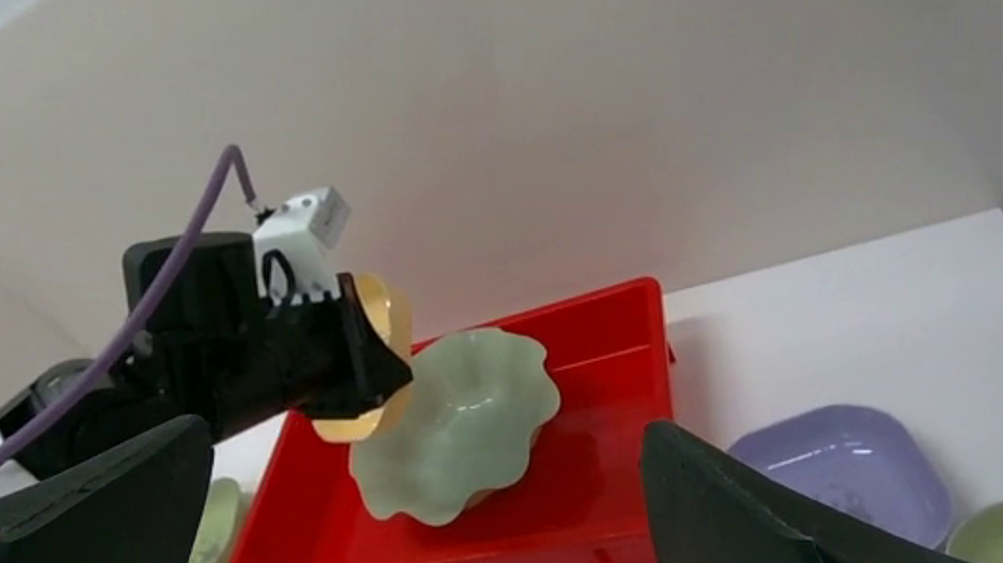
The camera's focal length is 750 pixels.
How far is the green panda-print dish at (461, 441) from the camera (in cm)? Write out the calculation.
Real span ≈ 21.2 cm
Edge pixels: (402, 512), (524, 337)
Span in the image = √((524 - 402)² + (512 - 337)²) = 213 px
Depth = focal length × real span / span in the image = 750 × 21.2 / 213 = 74.6 cm
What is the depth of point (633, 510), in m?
0.637
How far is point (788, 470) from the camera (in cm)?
59.8
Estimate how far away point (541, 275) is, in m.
0.833
